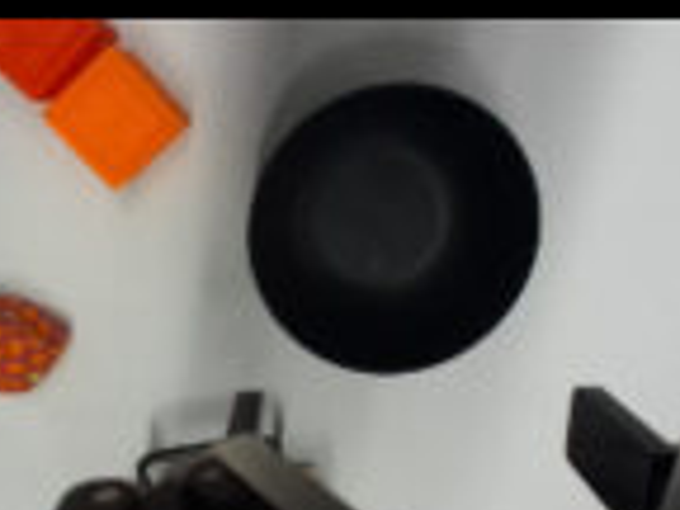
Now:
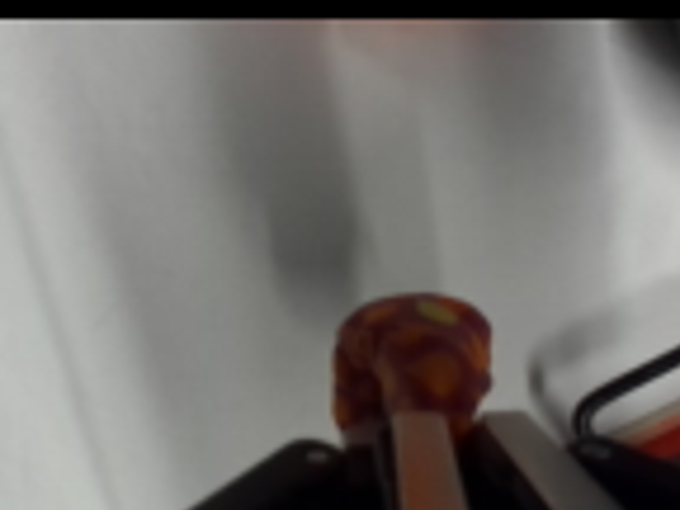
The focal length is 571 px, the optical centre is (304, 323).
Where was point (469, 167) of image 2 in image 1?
[139, 279]
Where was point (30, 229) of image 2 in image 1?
out of view
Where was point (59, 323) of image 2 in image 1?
out of view
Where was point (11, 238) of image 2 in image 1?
out of view
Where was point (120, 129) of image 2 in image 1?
out of view
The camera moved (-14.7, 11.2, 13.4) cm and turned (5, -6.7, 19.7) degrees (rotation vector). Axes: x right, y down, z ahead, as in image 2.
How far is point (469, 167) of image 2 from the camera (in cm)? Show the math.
Same point in image 1: (139, 279)
Lens distortion: small
Corrected for the turn = (139, 279) rotated by (-5, 6.7, -19.7) degrees = (211, 374)
Parallax in x = 211 - 469 = -258 px
Pixels from centre = 211 - 304 = -93 px
Depth = (focal length × move right - pixels from centre × move ahead) / parallax = (571 × (-14.7) - (-93) × 13.4) / (-258) = (-8393.7 - (-1246.2)) / (-258) = -7147.5 / (-258) = 27.7 cm
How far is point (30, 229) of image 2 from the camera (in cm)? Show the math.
Same point in image 1: out of view, so can't triangulate
Depth by eye ≈ 27.0 cm
